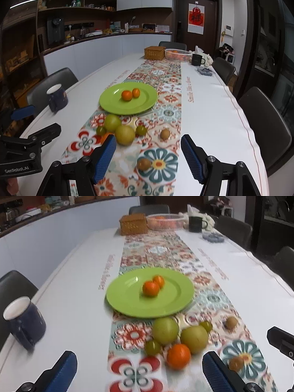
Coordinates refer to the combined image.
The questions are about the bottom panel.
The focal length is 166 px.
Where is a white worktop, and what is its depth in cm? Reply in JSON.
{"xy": [76, 318], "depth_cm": 38.0}
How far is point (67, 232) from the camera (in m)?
1.705
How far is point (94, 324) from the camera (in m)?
0.359
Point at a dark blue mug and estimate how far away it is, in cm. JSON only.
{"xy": [24, 322], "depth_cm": 28.4}
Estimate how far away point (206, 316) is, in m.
0.342
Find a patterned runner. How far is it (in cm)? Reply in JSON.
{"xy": [141, 380], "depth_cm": 24.7}
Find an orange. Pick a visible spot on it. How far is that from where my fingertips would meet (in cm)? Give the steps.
Where the fingertips would meet: pixel (139, 350), depth: about 13.1 cm
Orange: pixel (178, 356), depth: about 23.8 cm
Forward = object depth - fingertip depth = 23.8 - 13.1 = 10.7 cm
Right of the fingertips: about 5.9 cm
Down from the fingertips: about 4.0 cm
Distance = sqrt(forward^2 + right^2 + down^2) = sqrt(10.7^2 + 5.9^2 + 4.0^2) = 12.9 cm
